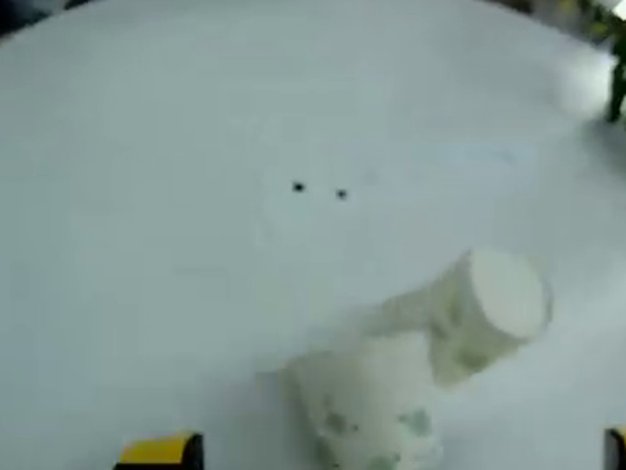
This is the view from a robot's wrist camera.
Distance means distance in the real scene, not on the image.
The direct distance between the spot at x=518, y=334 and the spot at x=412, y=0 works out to 696 mm.
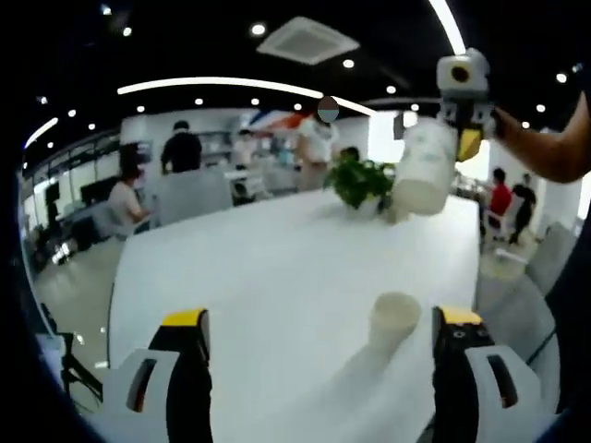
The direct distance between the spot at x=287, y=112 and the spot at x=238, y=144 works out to 2009 mm.
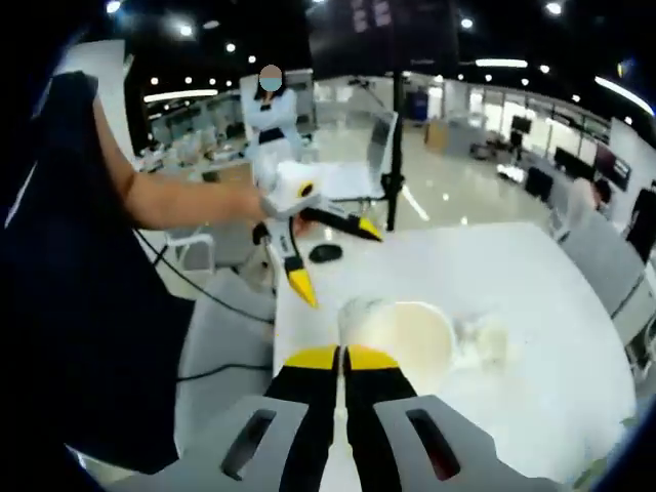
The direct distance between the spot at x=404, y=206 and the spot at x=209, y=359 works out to 2775 mm.
